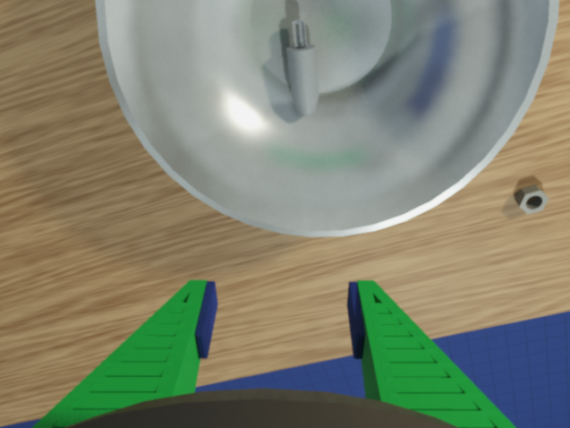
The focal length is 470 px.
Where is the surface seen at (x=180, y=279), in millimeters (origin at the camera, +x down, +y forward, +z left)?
(40, 290, 64)

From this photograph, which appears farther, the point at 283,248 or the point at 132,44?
the point at 283,248

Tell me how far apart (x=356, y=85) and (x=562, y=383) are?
5.255 feet

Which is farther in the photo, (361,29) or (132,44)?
(361,29)

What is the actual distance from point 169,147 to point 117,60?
0.038 metres

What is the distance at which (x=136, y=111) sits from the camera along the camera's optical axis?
179mm

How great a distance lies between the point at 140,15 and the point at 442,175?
0.435ft

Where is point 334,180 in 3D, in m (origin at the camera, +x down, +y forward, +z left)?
(-0.015, 0.218, -0.023)

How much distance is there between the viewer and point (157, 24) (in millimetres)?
185

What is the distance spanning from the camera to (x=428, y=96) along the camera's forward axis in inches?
8.13

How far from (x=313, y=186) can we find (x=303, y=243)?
61 mm

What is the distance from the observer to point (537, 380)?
4.761 feet

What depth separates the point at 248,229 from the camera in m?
0.268

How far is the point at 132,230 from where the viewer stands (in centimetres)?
27.1

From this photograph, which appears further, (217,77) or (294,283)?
(294,283)

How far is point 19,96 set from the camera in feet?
0.760

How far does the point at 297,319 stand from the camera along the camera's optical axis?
0.303 metres
